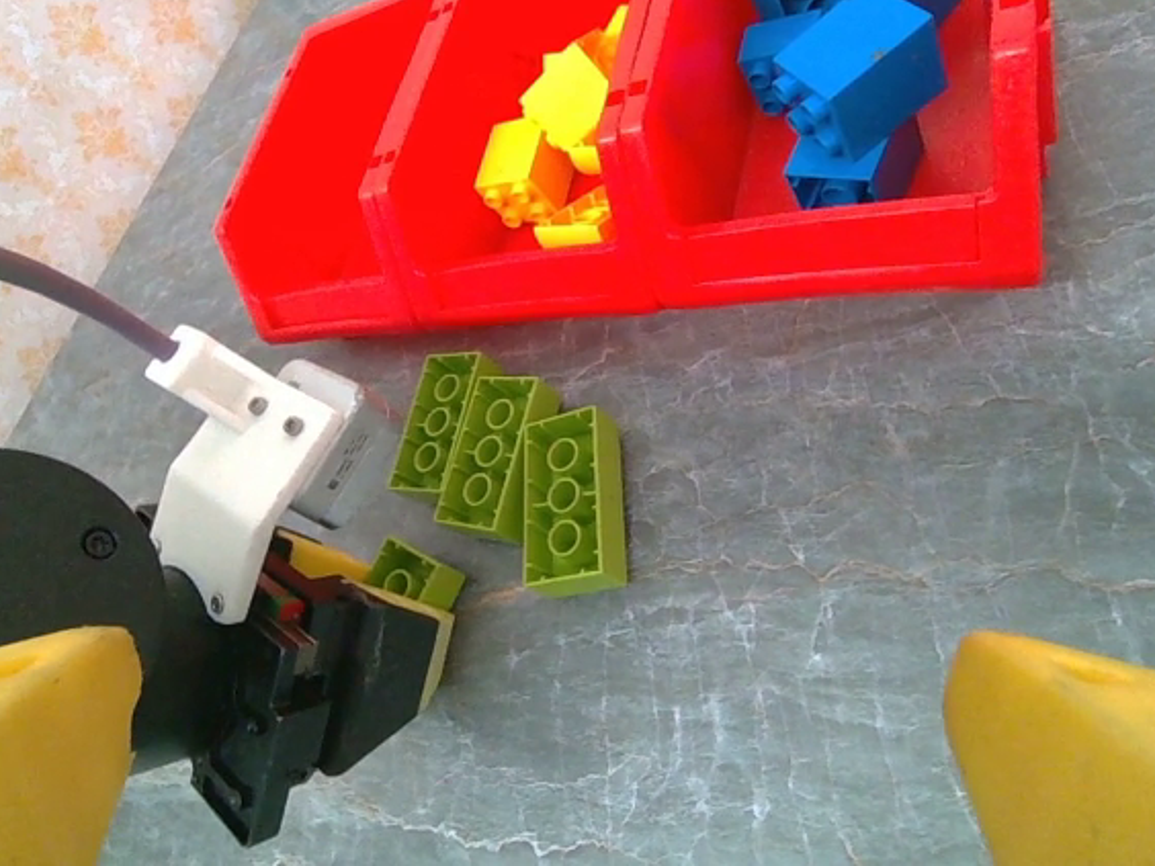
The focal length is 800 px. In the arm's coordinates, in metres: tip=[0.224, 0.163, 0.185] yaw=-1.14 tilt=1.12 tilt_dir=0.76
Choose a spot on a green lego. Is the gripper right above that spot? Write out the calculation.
Green lego: at (572, 451)
Spot straight below the gripper: (899, 786)
Error right in the image ≈ -0.087 m
Error up in the image ≈ 0.116 m
Image right, in the arm's axes = (cos(yaw), sin(yaw)) = (cos(-1.14), sin(-1.14)) = (0.418, -0.909)
Image up, in the arm's axes = (-sin(yaw), cos(yaw)) = (0.909, 0.418)
Move = error right × image right + error up × image up = -0.087 × (0.418, -0.909) + 0.116 × (0.909, 0.418) = (0.069, 0.128) m
Goal = tip + move = (0.224, 0.163) + (0.069, 0.128) = (0.293, 0.291) m
Length of the move = √(0.069² + 0.128²) = 0.145 m
Lined up (within 0.02 m)? 0.145 ≥ 0.02, so no
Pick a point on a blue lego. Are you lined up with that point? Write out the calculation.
Blue lego: at (854, 76)
Spot straight below the gripper: (899, 786)
Error right in the image ≈ 0.046 m, ignoring height (the point only appears left of the landing spot because of the viewpoint)
Error up in the image ≈ 0.188 m
Image right, in the arm's axes = (cos(yaw), sin(yaw)) = (cos(-1.14), sin(-1.14)) = (0.418, -0.909)
Image up, in the arm's axes = (-sin(yaw), cos(yaw)) = (0.909, 0.418)
Move = error right × image right + error up × image up = 0.046 × (0.418, -0.909) + 0.188 × (0.909, 0.418) = (0.190, 0.037) m
Goal = tip + move = (0.224, 0.163) + (0.190, 0.037) = (0.414, 0.200) m
Length of the move = √(0.190² + 0.037²) = 0.194 m
Lined up (within 0.02 m)? 0.194 ≥ 0.02, so no
